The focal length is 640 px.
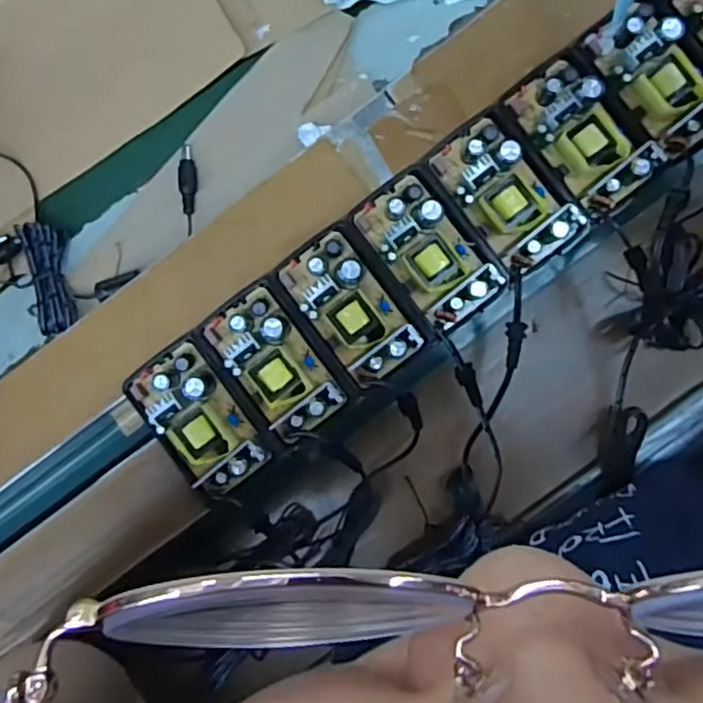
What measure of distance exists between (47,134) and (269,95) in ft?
0.467

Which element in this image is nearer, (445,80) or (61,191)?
(445,80)

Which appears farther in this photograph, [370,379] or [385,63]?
[385,63]

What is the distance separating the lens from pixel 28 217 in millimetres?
394

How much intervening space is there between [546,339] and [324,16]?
0.774 ft

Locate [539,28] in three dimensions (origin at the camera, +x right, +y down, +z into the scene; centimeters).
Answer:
(10.1, -17.3, 33.0)

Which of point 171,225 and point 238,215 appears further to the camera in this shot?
point 171,225

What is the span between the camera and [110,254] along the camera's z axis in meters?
0.384

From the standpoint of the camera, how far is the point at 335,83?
37.7cm

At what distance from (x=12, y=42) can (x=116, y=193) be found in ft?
0.366

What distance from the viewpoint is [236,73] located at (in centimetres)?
37.6

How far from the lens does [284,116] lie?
377 mm

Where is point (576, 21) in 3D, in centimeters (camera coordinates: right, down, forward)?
(11.9, -17.5, 32.5)

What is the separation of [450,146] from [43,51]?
26.0cm

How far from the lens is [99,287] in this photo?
37.7 cm

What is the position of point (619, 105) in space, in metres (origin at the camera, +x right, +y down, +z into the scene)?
(0.136, -0.125, 0.314)

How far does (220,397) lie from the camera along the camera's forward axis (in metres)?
0.339

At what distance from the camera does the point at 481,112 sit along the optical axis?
1.057 ft

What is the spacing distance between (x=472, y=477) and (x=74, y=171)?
1.009 ft

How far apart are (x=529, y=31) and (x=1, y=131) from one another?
32.1 cm

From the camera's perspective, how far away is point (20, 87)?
38.6 centimetres
